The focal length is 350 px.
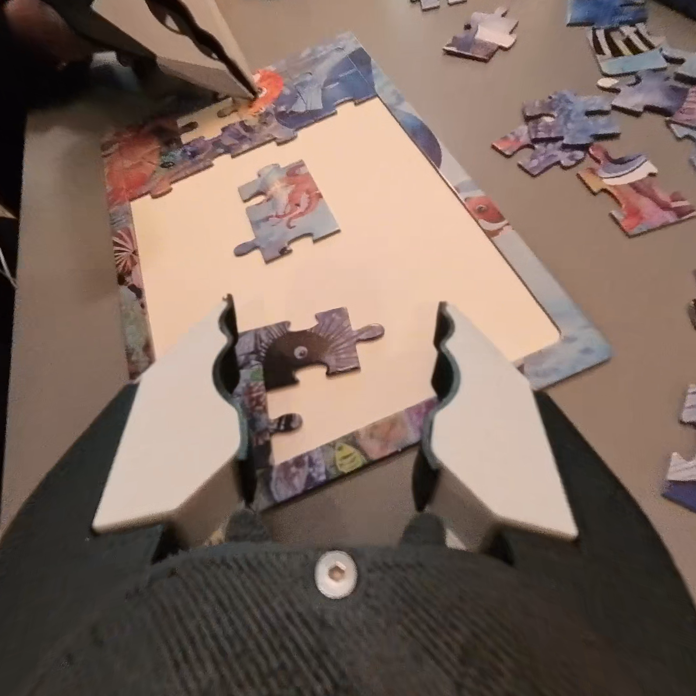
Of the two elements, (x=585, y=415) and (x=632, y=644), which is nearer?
(x=632, y=644)

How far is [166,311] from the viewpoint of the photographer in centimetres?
19.7

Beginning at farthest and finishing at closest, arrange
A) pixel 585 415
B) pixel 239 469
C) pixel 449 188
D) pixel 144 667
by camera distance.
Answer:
pixel 449 188 → pixel 585 415 → pixel 239 469 → pixel 144 667

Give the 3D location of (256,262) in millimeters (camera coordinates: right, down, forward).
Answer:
(-53, -50, 201)

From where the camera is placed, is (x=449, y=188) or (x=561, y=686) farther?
(x=449, y=188)

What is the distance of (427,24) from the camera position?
0.260m

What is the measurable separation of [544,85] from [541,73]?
0.040 feet

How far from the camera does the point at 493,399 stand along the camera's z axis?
0.284ft

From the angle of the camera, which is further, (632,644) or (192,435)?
(192,435)

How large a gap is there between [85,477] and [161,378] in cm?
2.9

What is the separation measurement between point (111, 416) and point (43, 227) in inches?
9.78

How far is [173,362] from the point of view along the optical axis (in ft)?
0.311

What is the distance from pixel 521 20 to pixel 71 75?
0.382 metres

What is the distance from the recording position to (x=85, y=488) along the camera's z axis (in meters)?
0.065

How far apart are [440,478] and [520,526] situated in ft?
0.050

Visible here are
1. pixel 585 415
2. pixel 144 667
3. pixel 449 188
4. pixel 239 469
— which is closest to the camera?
pixel 144 667

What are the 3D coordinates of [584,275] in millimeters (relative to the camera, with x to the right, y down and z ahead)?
(113, -35, 171)

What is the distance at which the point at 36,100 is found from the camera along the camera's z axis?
30.2 cm

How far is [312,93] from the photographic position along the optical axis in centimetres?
24.8

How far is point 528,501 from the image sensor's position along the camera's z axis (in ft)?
0.216

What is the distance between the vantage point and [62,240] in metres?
0.231

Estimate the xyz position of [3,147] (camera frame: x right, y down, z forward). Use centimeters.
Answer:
(-32.3, -18.9, 31.2)

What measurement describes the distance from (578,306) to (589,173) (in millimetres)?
83
